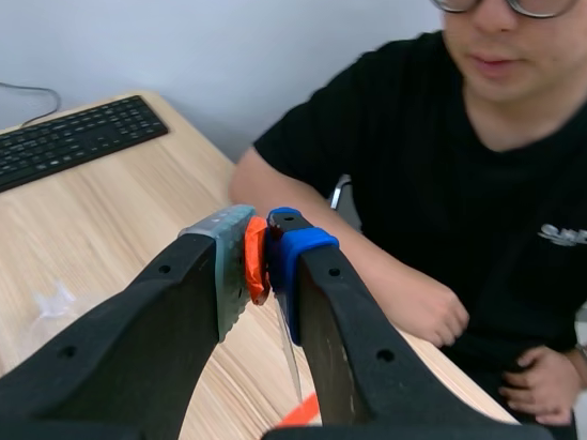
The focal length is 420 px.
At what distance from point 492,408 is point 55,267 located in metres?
0.558

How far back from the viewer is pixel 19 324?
0.484 m

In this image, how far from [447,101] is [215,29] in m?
0.448

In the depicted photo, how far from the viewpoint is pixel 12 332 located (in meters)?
0.477

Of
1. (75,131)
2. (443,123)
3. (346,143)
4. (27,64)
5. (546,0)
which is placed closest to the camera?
(546,0)

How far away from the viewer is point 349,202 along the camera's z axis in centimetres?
63.2

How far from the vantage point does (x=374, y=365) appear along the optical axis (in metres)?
0.064

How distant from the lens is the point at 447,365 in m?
0.503

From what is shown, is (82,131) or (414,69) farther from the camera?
(82,131)

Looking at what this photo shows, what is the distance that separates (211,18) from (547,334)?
74.8 cm

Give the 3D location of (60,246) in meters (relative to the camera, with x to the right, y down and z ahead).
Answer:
(-0.310, 0.036, 0.560)

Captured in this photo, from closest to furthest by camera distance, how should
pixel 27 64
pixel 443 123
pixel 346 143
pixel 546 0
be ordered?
pixel 546 0 < pixel 443 123 < pixel 346 143 < pixel 27 64

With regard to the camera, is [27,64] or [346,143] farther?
[27,64]

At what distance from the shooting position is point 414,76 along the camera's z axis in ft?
1.644

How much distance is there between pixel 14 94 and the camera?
0.829 meters

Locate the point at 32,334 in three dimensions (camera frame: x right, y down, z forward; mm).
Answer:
(-295, 130, 477)

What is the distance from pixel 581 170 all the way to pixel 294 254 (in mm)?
480

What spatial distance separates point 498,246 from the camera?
526 millimetres

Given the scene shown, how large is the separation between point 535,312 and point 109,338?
65.6 centimetres

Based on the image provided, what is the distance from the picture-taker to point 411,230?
566mm

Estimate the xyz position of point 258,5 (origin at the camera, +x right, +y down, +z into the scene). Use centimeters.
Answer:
(-6.0, -36.3, 70.2)

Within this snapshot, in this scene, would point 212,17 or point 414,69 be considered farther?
point 212,17

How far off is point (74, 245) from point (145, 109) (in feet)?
0.988
